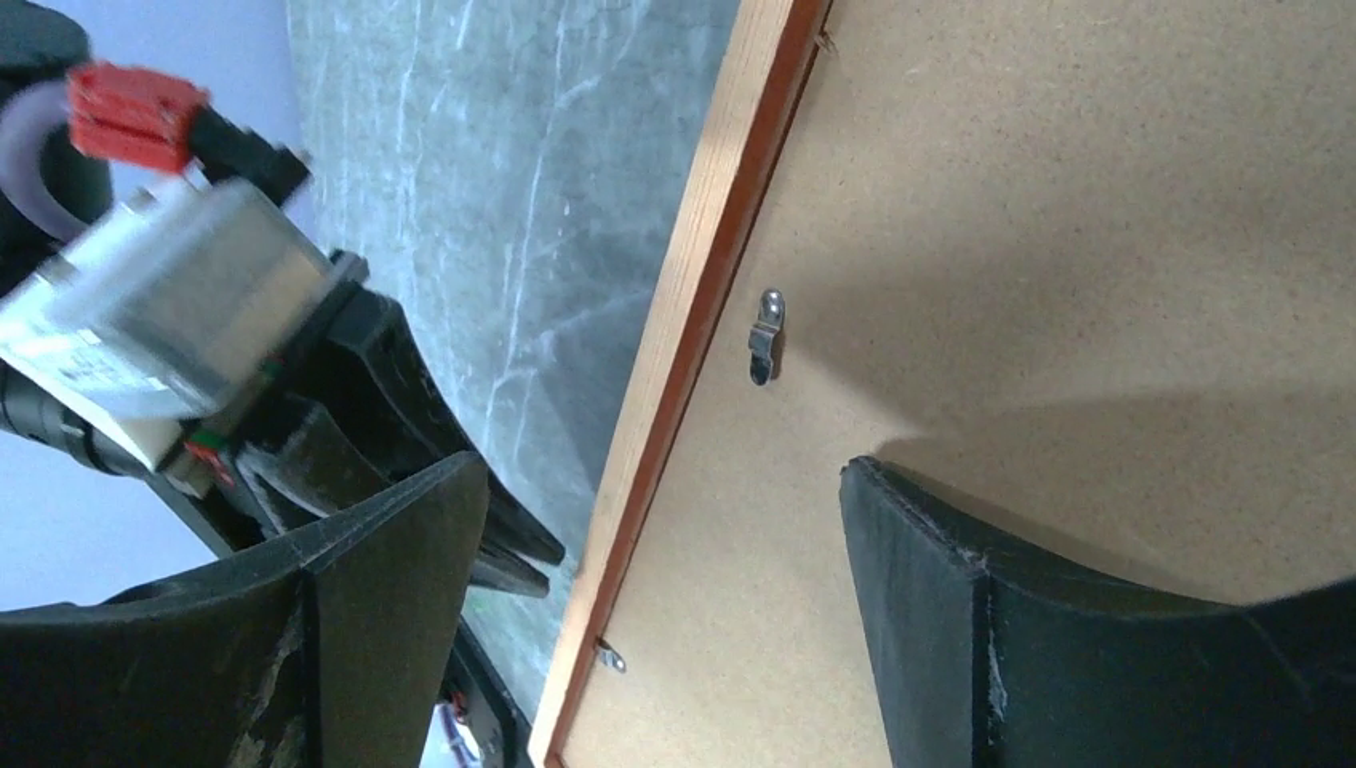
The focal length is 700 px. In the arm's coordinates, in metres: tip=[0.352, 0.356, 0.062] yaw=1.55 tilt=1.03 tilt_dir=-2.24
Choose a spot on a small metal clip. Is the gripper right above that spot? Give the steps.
Small metal clip: pixel (765, 332)
Spot straight below the gripper: (790, 428)
Gap right in the picture ≈ -0.008 m
Gap up in the picture ≈ 0.023 m
Picture right, in the arm's axes = (cos(yaw), sin(yaw)) = (cos(1.55), sin(1.55)) = (0.021, 1.000)
Picture up, in the arm's axes = (-sin(yaw), cos(yaw)) = (-1.000, 0.021)
Move = gap right × picture right + gap up × picture up = -0.008 × (0.021, 1.000) + 0.023 × (-1.000, 0.021) = (-0.023, -0.008) m
Goal = tip + move = (0.352, 0.356) + (-0.023, -0.008) = (0.329, 0.348) m
Length of the move = √((-0.023)² + (-0.008)²) = 0.024 m
Lined up (within 0.02 m)? 0.024 ≥ 0.02, so no
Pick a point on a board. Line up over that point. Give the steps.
Board: pixel (1052, 240)
Spot straight below the gripper: (790, 428)
Gap right in the picture ≈ 0.055 m
Gap up in the picture ≈ 0.051 m
Picture right, in the arm's axes = (cos(yaw), sin(yaw)) = (cos(1.55), sin(1.55)) = (0.021, 1.000)
Picture up, in the arm's axes = (-sin(yaw), cos(yaw)) = (-1.000, 0.021)
Move = gap right × picture right + gap up × picture up = 0.055 × (0.021, 1.000) + 0.051 × (-1.000, 0.021) = (-0.050, 0.056) m
Goal = tip + move = (0.352, 0.356) + (-0.050, 0.056) = (0.302, 0.412) m
Length of the move = √((-0.050)² + 0.056²) = 0.075 m
Lined up to begin with (within 0.02 m)? 0.075 ≥ 0.02, so no
